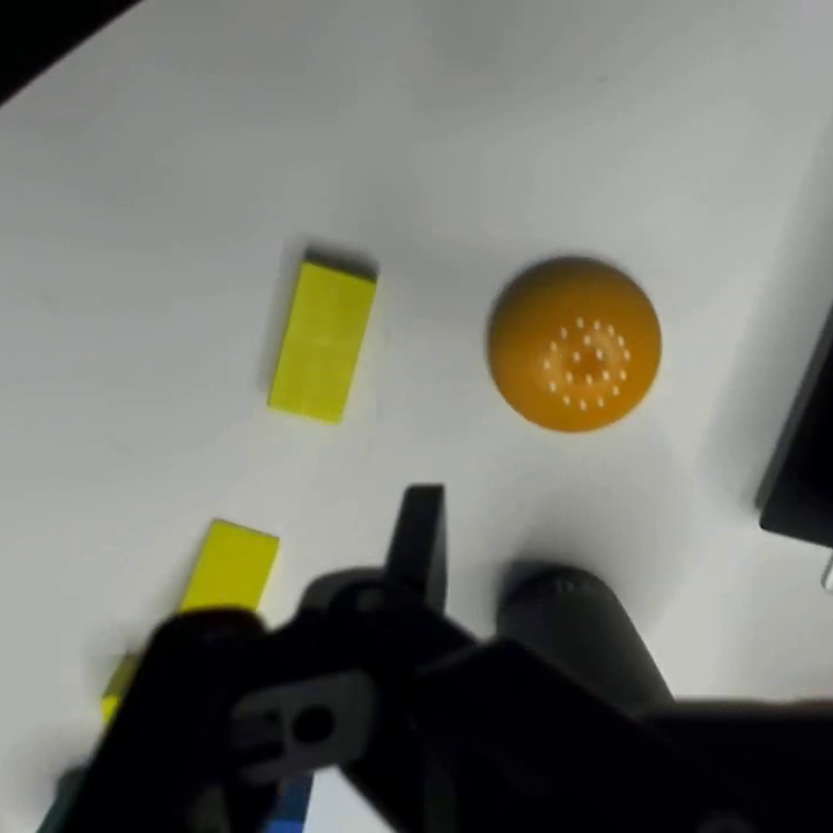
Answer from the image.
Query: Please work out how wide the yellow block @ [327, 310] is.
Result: Roughly 1.1 inches.
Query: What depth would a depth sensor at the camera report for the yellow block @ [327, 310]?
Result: The yellow block @ [327, 310] sits about 12.6 inches away.
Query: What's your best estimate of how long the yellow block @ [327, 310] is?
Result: My estimate is 2.3 inches.
